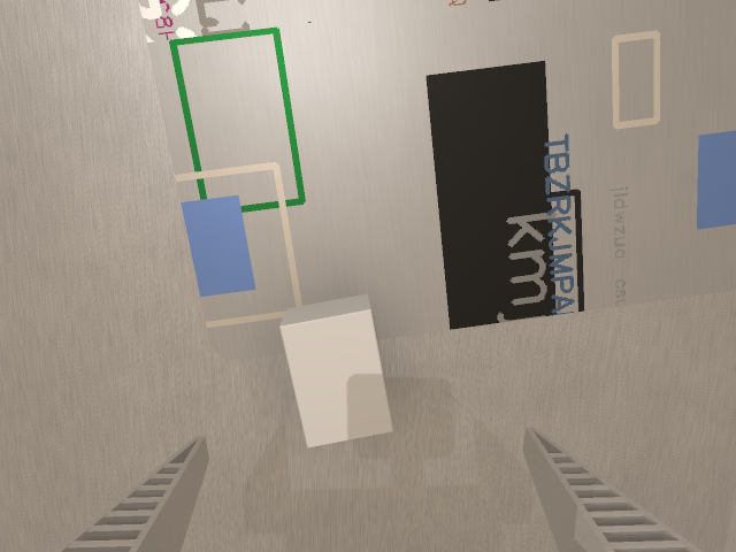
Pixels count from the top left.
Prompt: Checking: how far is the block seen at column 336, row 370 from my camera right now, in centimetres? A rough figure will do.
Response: 24 centimetres

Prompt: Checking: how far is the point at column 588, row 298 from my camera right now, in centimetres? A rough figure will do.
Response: 27 centimetres

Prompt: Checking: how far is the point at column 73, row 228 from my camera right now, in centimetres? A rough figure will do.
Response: 25 centimetres

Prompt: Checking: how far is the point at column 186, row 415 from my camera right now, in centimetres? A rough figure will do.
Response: 27 centimetres

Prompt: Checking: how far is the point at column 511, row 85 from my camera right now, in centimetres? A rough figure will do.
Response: 25 centimetres

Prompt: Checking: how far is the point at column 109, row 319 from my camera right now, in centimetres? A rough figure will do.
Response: 26 centimetres

